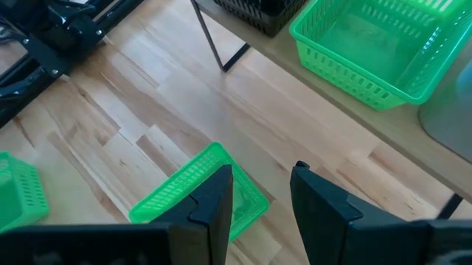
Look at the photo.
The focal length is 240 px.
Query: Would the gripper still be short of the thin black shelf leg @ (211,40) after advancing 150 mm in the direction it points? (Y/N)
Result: Y.
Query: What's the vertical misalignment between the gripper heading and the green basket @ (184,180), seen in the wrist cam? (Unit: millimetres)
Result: 130 down
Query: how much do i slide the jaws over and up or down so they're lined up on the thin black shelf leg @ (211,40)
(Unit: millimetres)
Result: 54 left / 61 up
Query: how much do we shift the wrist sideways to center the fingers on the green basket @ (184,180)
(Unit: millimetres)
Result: 90 left
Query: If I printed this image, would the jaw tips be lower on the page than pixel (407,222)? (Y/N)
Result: N.
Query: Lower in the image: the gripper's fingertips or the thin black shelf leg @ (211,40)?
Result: The gripper's fingertips.
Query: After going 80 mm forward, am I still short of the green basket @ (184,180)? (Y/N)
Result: Y.
